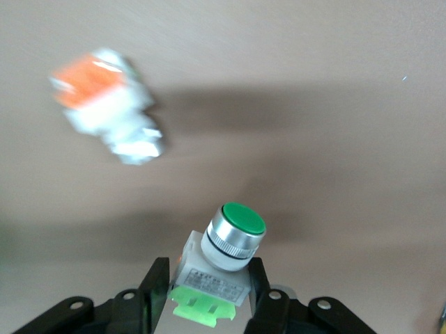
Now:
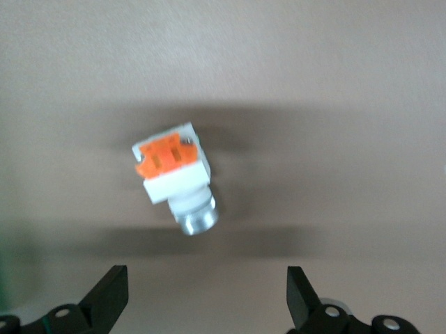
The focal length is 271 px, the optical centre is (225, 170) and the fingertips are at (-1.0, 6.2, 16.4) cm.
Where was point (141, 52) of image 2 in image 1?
out of view
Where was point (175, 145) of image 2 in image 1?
[96, 71]
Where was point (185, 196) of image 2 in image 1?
[117, 124]
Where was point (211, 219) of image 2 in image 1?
[156, 150]
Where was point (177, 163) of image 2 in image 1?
[101, 89]
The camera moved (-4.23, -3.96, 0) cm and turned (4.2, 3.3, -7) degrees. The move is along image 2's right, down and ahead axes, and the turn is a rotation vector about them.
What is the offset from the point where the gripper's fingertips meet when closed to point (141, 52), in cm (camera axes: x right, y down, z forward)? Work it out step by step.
Match in image 1: out of view, so can't triangulate
Depth ≈ 15.8 cm
Right of the camera = (x − centre x) × depth ÷ focal length = (141 − 225) × 15.8 ÷ 271 = -4.9 cm
Down from the camera = (y − centre y) × depth ÷ focal length = (52 − 170) × 15.8 ÷ 271 = -6.9 cm
From the fingertips = (right, down, depth) − fingertips = (-4.9, -6.9, 15.8) − (-1.0, 6.2, 16.4) = (-3.9, -13.1, -0.6) cm
Between the fingers? no
